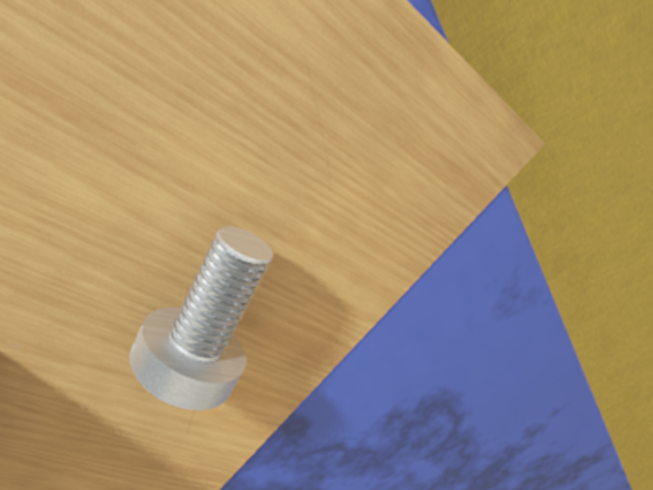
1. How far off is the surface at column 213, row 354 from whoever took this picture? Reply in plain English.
Estimated at 0.194 m.
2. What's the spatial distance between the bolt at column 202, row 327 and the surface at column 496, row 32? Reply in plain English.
Approximately 1.288 m.
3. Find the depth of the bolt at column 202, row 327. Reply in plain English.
That's 0.186 m.
